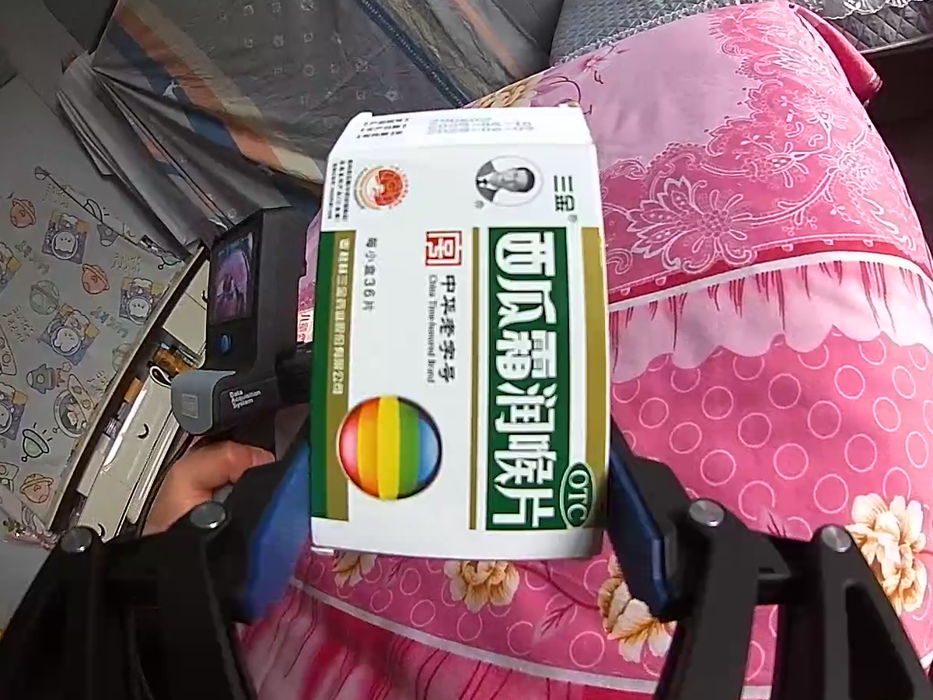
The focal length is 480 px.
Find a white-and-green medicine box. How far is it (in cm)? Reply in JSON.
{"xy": [464, 331], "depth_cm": 10.1}
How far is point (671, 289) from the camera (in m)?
0.226
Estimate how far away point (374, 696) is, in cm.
17.2
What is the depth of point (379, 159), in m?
0.111
